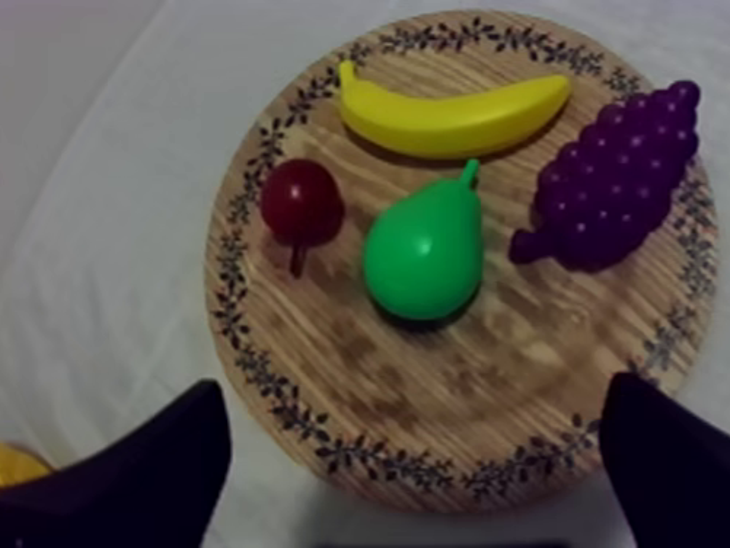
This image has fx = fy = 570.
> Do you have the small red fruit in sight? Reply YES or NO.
YES
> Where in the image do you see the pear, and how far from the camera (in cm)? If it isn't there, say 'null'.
(426,255), 28.5 centimeters
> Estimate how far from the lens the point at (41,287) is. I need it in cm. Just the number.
45.3
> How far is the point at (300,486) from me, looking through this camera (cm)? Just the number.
33.7
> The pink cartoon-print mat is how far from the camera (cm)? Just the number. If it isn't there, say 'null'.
null
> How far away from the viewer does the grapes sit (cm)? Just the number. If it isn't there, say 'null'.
26.9
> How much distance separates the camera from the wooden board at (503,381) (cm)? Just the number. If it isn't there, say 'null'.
31.2
